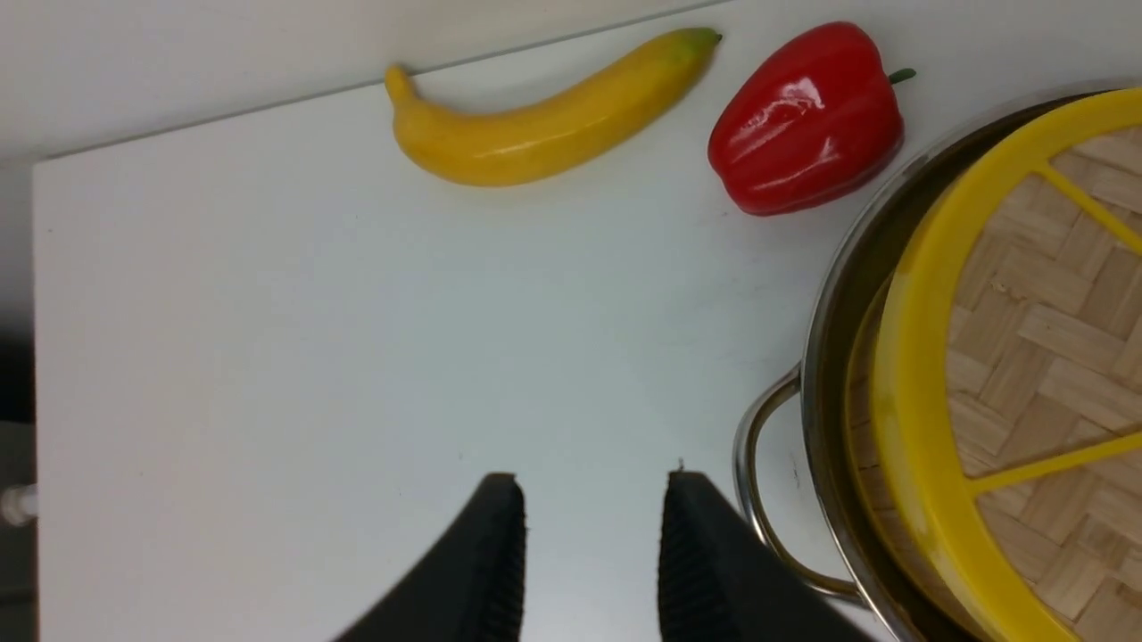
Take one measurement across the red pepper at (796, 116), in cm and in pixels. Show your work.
Real size: about 7.4 cm
Edges: (749, 78), (872, 176)
Apparent size = sqrt((872 - 749)^2 + (176 - 78)^2) = 157 px
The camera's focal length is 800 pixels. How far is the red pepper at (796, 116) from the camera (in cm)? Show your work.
Depth = focal length * real size / apparent size = 800 * 7.4 / 157 = 37.7 cm
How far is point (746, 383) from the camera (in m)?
0.407
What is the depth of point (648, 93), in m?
0.416
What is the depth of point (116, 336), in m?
0.469
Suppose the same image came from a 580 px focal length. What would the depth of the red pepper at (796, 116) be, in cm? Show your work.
Depth = focal length * real size / apparent size = 580 * 7.4 / 157 = 27.3 cm
